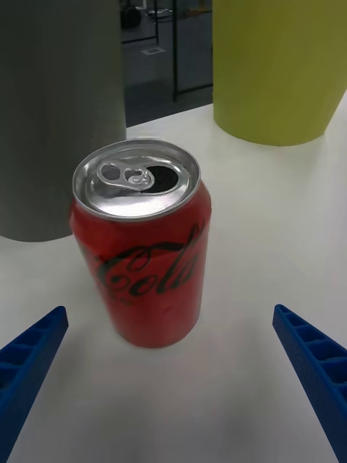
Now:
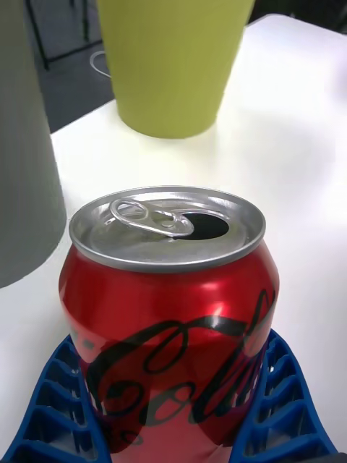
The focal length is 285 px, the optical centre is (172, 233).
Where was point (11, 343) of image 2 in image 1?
[23, 295]
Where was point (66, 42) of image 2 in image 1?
[198, 78]
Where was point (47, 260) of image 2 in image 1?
hidden
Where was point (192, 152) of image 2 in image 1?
[283, 160]
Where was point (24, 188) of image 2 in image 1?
[76, 137]
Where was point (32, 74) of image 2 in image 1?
[109, 20]
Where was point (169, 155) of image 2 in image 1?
[254, 160]
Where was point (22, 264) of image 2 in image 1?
[62, 222]
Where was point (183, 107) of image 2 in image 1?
[282, 108]
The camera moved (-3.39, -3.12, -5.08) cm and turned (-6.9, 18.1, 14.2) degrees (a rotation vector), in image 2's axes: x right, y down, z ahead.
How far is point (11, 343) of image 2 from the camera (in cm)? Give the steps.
In image 1: (23, 295)
Lens distortion: small
Without the rotation = (23, 295) rotated by (6.9, -18.1, -14.2) degrees = (-89, 325)
Shift in x = -89 − 11 = -100 px
Pixels from centre = -89 − 172 = -261 px
Depth = (focal length × move right − pixels from centre × move ahead) / shift = (285 × (-3.39) − (-261) × (-5.08)) / (-100) = (-966.15 − 1325.88) / (-100) = -2292.03 / (-100) = 22.9 cm
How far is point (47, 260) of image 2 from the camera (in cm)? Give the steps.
In image 1: hidden, so can't triangulate
Estimated depth ≈ 27.8 cm
